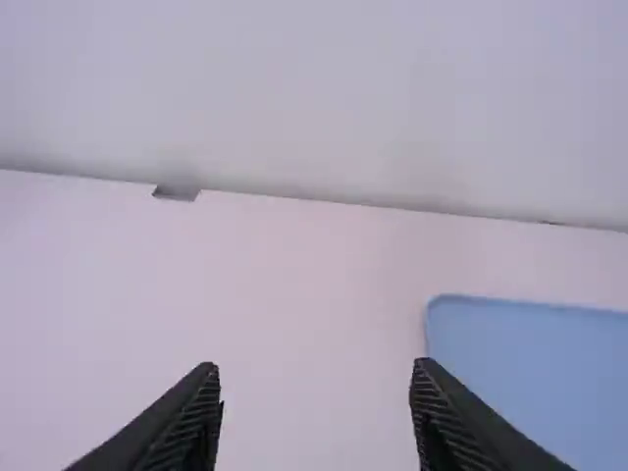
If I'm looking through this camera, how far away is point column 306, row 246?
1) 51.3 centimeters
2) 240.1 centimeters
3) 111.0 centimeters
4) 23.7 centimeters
1
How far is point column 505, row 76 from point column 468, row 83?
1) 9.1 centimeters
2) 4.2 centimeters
2
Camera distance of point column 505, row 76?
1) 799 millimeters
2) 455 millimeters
2
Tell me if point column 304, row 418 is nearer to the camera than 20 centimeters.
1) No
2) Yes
1
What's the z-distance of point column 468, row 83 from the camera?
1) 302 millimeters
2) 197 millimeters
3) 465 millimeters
3
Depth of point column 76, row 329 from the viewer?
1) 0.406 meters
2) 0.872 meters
1
